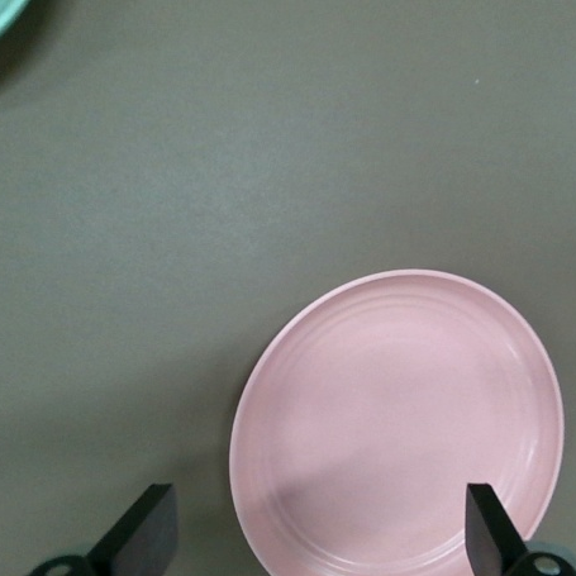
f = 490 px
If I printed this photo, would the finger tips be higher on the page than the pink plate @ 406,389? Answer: No.
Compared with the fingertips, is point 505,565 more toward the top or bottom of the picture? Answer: Bottom.
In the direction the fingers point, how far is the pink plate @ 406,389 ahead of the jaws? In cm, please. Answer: 13.1 centimeters.
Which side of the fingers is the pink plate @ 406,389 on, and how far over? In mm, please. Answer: 42 millimeters right.
